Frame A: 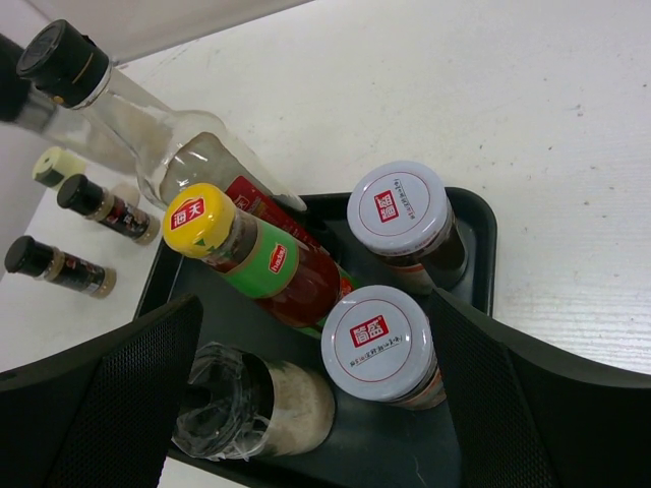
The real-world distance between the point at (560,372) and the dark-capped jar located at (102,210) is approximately 461 mm.
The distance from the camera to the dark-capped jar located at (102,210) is 428 mm.
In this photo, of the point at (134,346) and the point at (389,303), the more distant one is the point at (389,303).
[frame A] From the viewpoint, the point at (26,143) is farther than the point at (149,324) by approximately 588 mm.
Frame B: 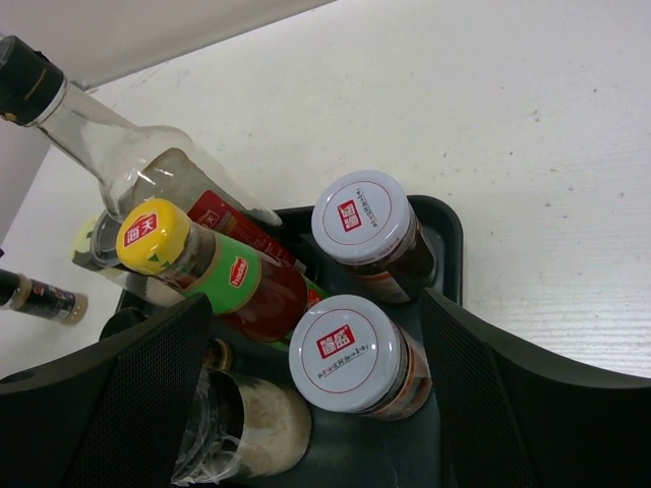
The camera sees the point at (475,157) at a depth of 334 mm.
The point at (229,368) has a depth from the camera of 351 mm.
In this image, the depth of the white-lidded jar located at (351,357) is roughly 208 mm.
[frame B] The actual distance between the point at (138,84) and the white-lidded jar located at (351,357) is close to 647 mm.
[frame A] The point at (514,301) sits 281 mm from the camera.
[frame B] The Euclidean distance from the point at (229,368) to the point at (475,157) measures 278 mm.
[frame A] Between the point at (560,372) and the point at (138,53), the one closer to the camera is the point at (560,372).
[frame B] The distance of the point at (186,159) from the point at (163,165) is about 16 mm.
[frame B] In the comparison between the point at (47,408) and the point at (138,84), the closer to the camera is the point at (47,408).
